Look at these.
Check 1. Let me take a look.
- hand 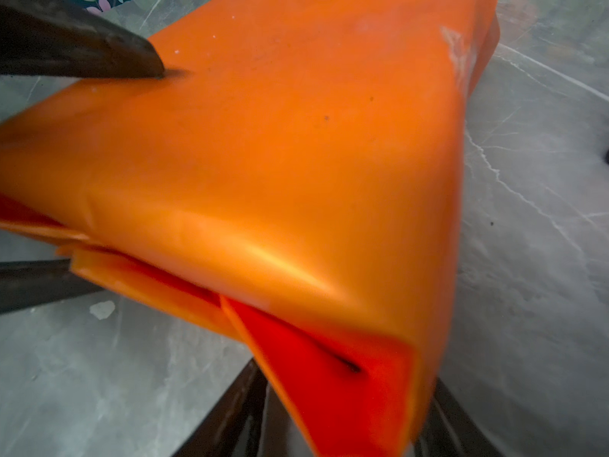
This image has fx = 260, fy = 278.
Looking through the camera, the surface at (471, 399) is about 87 millimetres away.
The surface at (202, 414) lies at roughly 105 millimetres from the camera.
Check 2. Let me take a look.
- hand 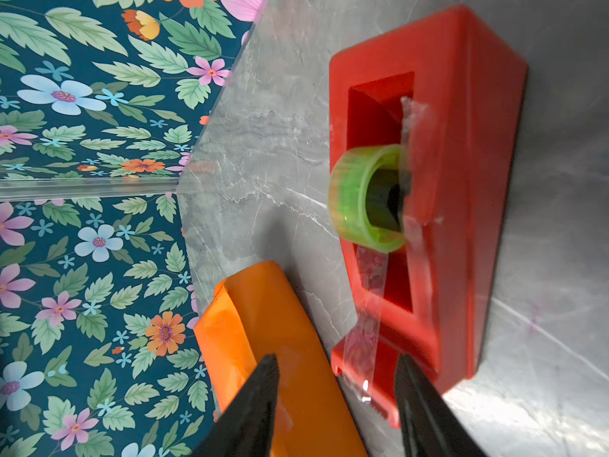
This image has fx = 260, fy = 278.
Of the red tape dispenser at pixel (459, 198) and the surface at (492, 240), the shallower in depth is the red tape dispenser at pixel (459, 198).
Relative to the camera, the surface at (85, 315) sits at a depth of 687 millimetres.
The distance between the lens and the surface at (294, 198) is 267 millimetres.
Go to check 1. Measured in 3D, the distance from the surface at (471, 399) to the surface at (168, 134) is 131 millimetres.
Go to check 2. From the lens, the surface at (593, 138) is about 86 millimetres away.
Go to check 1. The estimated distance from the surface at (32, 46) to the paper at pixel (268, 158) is 68 millimetres.
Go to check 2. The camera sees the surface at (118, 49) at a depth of 348 millimetres.
